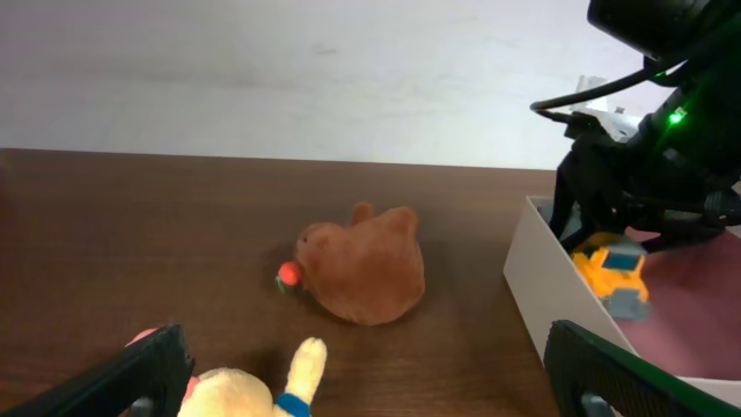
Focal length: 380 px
If a curtain were drawn across the photo starting from the left edge, would the yellow plush toy seen at (x=229, y=394) be hidden before the centre is?
[A] yes
[B] no
A
Taking x as the pixel column, increasing rightward, which object would argmin over x return: the yellow plush toy seen at (x=229, y=394) or the brown plush toy seen at (x=359, y=270)?
[A] the brown plush toy
[B] the yellow plush toy
B
If you crop this photo a little at a time from the bottom edge, which of the brown plush toy seen at (x=359, y=270) or the yellow plush toy seen at (x=229, y=394) gets cut off first?
[A] the yellow plush toy
[B] the brown plush toy
A
Which fits the blank to make this false, closer to or farther from: 'the yellow plush toy seen at (x=229, y=394) is ___ the camera than the brown plush toy seen at (x=359, y=270)'?
[A] closer to
[B] farther from
B
With two side-by-side cameras at this spot, which would have the smaller pixel offset between views: the brown plush toy seen at (x=359, y=270) or the yellow plush toy seen at (x=229, y=394)?
[A] the yellow plush toy
[B] the brown plush toy
B
